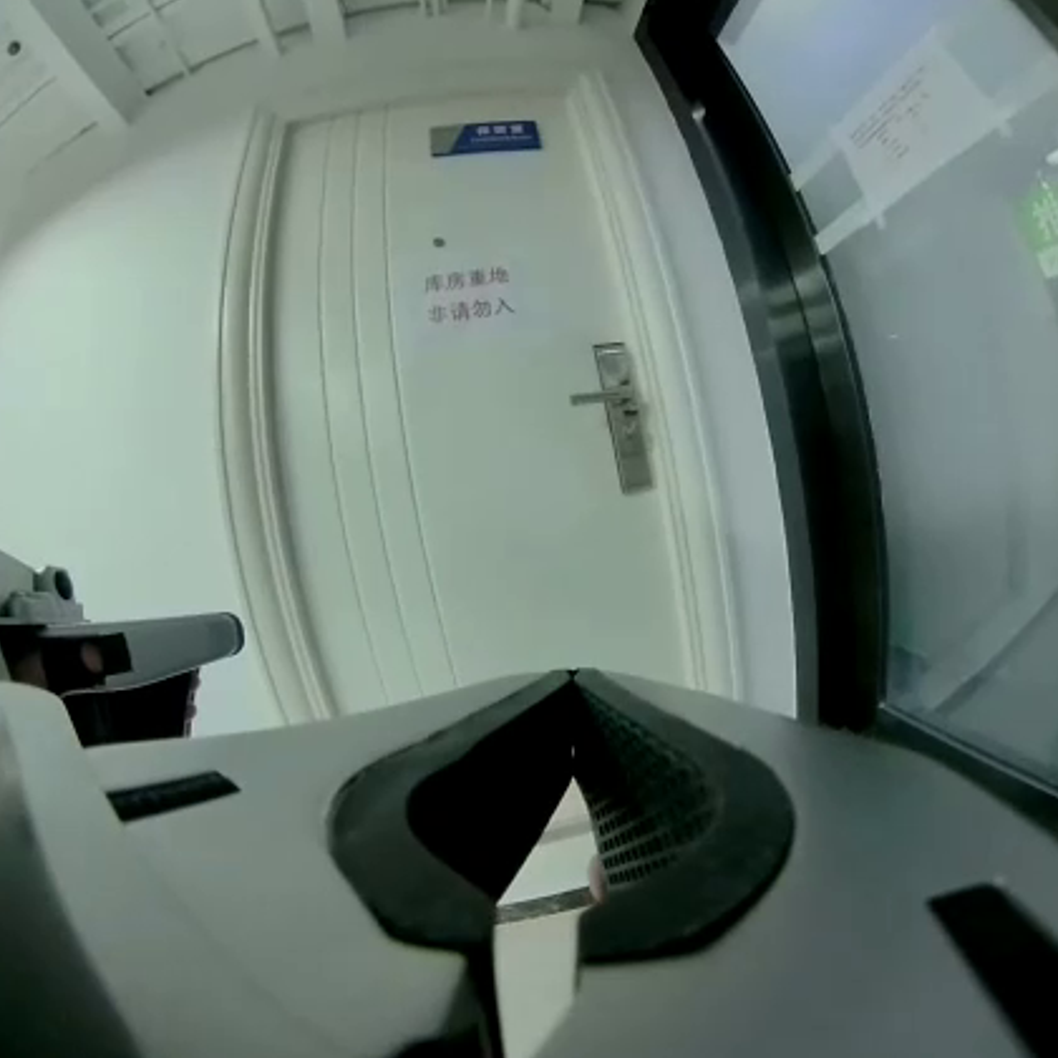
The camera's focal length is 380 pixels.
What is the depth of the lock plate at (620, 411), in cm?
84.2
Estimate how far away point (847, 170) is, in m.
0.549
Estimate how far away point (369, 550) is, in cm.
72.1
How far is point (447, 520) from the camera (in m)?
0.754
